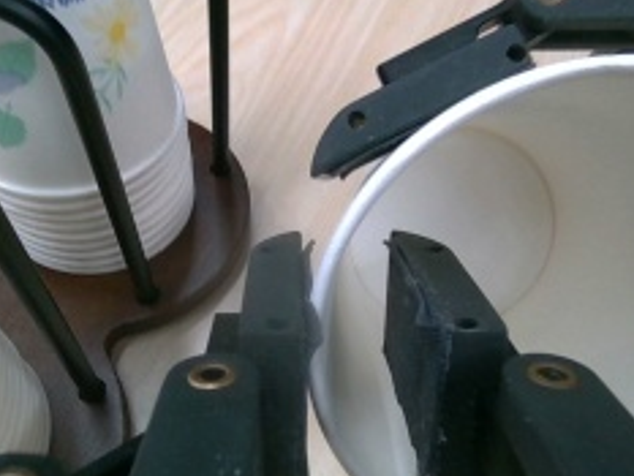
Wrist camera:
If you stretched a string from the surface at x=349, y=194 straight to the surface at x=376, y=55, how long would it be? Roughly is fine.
~4 in
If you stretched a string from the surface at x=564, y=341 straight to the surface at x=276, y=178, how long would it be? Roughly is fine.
~6 in
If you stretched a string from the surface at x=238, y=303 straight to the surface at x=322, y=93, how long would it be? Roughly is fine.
~5 in
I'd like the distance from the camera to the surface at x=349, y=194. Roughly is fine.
Maybe 10 in.
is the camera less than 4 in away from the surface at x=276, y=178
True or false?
False
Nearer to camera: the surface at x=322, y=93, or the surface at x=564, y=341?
Should be the surface at x=564, y=341.
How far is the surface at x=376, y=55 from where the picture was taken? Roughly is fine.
The camera is 12 in from the surface at x=376, y=55.
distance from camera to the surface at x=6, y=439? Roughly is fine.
Maybe 6 in.
